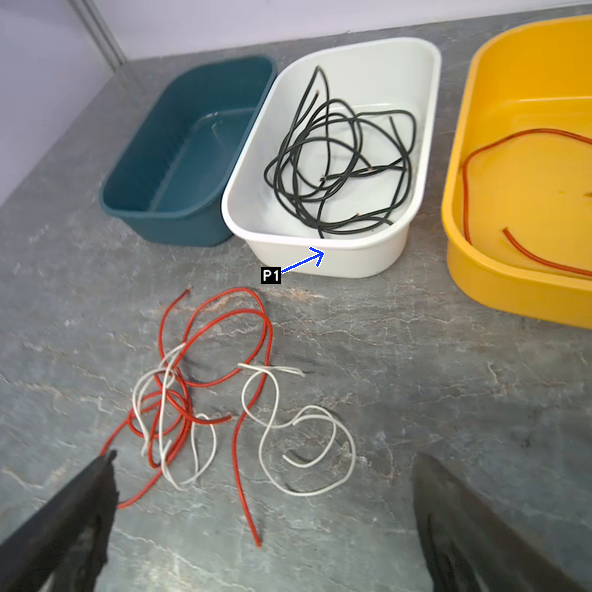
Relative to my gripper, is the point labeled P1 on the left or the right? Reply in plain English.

To bring the tool in line with the point labeled P1, nudge it right.

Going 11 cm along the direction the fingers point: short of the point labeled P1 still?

Yes

